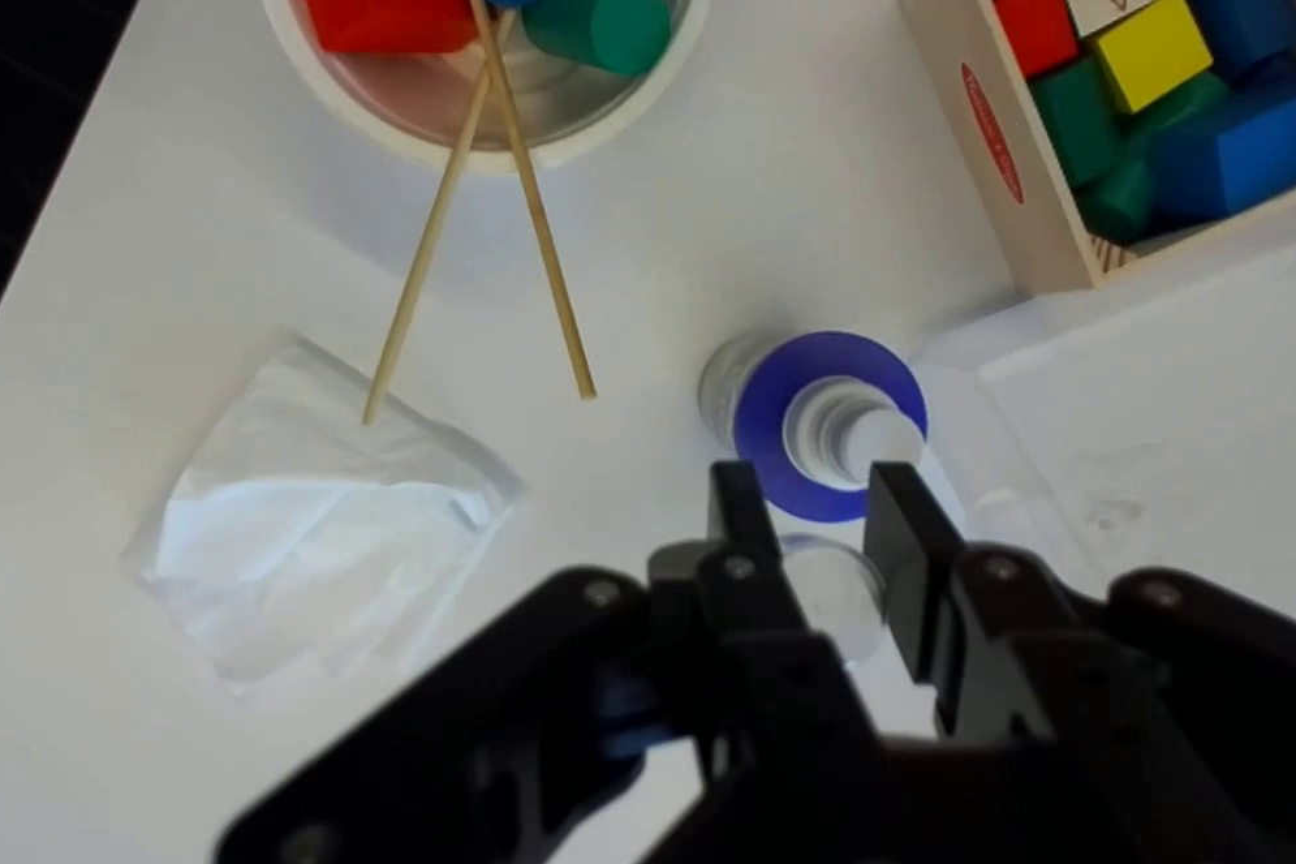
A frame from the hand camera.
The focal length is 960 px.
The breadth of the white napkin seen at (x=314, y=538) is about eleven centimetres.
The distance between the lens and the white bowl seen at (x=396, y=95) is thirty-four centimetres.
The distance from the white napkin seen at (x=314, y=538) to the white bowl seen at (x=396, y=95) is seventeen centimetres.
